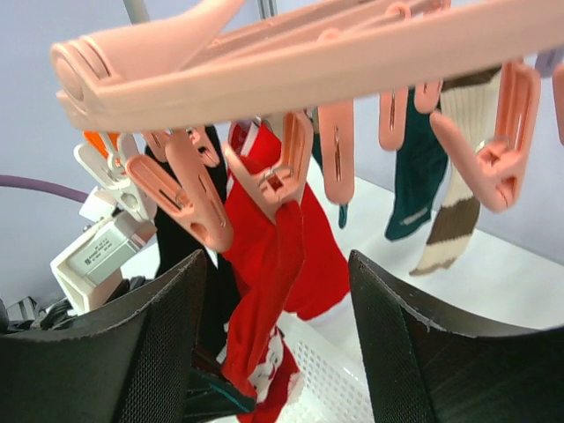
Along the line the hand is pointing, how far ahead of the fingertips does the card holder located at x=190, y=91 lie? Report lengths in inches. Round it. no card holder in this image
